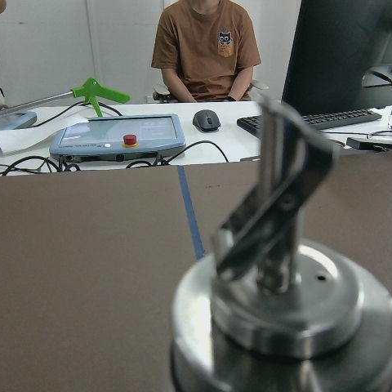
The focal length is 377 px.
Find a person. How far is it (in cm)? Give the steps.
Location: (207, 49)
Edge pixels: (153, 51), (258, 51)
Size in pixels = 258 - 153 = 105 px
Actual size: about 52.7 cm
Depth = focal length * actual size / size in pixels = 377 * 52.7 / 105 = 189.2 cm
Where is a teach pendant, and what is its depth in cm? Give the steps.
Location: (120, 139)
Edge pixels: (51, 142), (185, 136)
Size in pixels = sqrt((185 - 51)^2 + (142 - 136)^2) = 134 px
Actual size: about 29.9 cm
Depth = focal length * actual size / size in pixels = 377 * 29.9 / 134 = 84.1 cm
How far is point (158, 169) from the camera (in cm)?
58.7
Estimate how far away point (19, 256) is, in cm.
39.7
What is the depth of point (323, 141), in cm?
13.8
